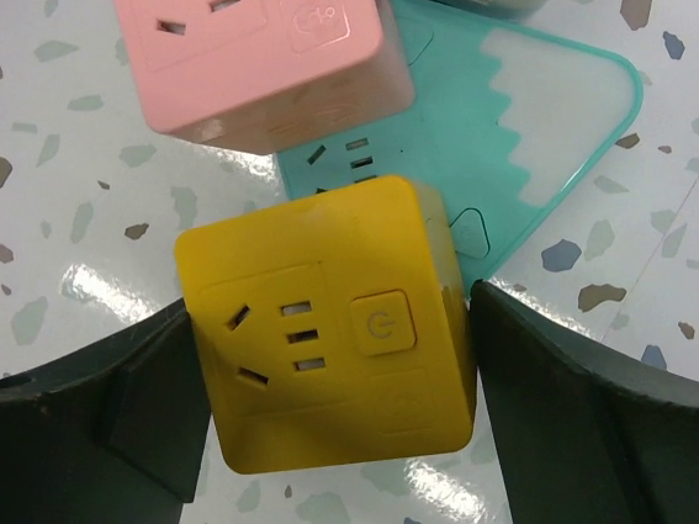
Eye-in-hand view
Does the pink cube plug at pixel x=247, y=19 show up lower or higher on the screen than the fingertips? higher
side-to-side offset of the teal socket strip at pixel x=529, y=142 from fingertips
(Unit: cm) right by 5.5 cm
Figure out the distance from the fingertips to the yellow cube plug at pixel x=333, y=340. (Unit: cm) 4.7 cm
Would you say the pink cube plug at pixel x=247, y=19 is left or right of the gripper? left
